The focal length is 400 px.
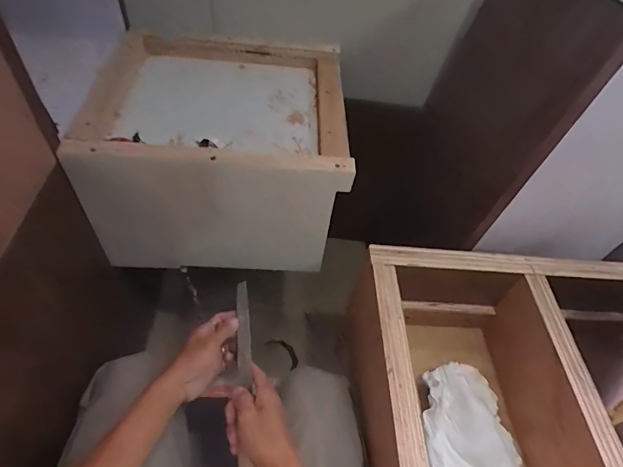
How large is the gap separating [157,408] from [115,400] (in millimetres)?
105

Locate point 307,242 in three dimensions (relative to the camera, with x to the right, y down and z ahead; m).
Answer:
(-0.006, 0.015, 0.698)

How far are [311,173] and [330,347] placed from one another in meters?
0.57

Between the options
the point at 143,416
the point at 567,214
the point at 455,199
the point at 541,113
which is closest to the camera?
the point at 143,416

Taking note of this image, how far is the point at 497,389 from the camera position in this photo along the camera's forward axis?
668 millimetres

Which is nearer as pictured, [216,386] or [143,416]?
[143,416]

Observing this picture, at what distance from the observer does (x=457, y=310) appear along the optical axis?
71.0 centimetres

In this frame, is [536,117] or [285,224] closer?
[536,117]

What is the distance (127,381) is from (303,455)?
27.0 centimetres

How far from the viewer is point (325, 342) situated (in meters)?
1.00

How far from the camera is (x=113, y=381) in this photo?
576 mm

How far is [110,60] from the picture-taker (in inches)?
32.03

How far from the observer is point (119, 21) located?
0.73 m

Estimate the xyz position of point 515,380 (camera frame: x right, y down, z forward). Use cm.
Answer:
(32.5, 23.5, 64.6)

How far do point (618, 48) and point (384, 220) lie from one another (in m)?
0.68

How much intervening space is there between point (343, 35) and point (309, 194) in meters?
0.57

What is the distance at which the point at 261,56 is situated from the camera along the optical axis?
83.7 cm

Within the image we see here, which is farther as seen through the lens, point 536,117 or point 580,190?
point 580,190

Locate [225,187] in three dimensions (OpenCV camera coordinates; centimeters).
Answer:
(-12.9, -6.9, 60.7)

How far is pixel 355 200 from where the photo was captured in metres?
1.07

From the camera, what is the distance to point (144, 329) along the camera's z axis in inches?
39.29

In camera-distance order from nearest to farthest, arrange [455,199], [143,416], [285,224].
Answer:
[143,416] < [285,224] < [455,199]

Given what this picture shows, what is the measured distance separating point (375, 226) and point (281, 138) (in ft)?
1.62
